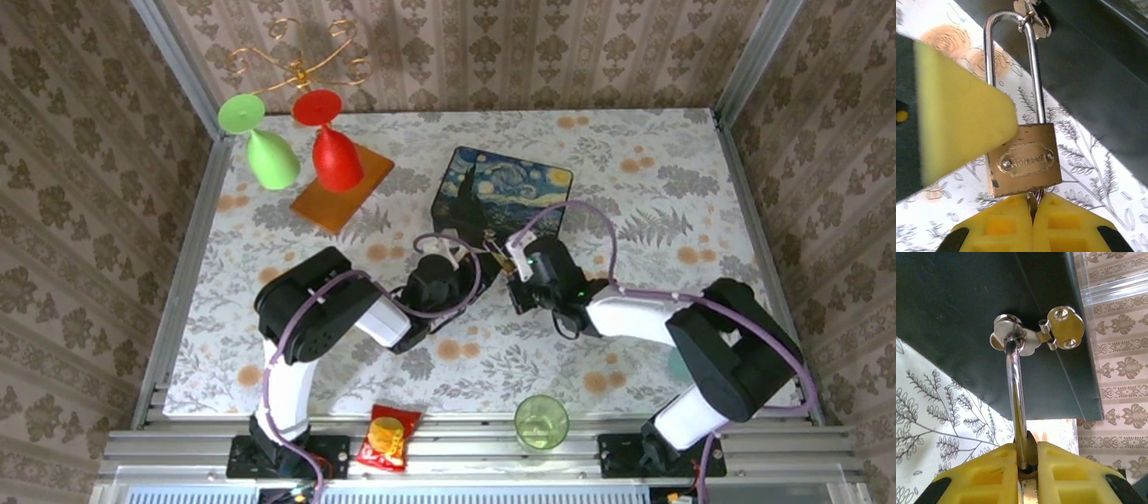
Which one is closer up, pixel column 997, row 24 or the key seen at column 1034, row 199?
A. pixel column 997, row 24
B. the key seen at column 1034, row 199
B
Work out how much farther pixel column 1034, row 16 lies from the camera than pixel column 1098, row 222 does.
A. 1.8 cm
B. 2.9 cm
B
Guess how far pixel column 945, row 226 is from the lens.
A. 7.4 cm
B. 2.8 cm
C. 12.2 cm
D. 4.6 cm
C
In this image, is pixel column 1049, row 207 over 5 cm away from the camera?
A. No
B. Yes
B
Straight-line distance, pixel column 1098, row 222 to the key seen at column 1034, row 199?
A. 4.7 cm
B. 14.8 cm
C. 8.3 cm
D. 2.7 cm
D
How far away from the viewer does pixel column 999, row 157 sit?
A. 2.7 cm
B. 7.5 cm
C. 4.5 cm
B
Looking at this photo, what's the depth of pixel column 990, row 185?
A. 7.5 cm
B. 25.7 cm
C. 13.8 cm
A
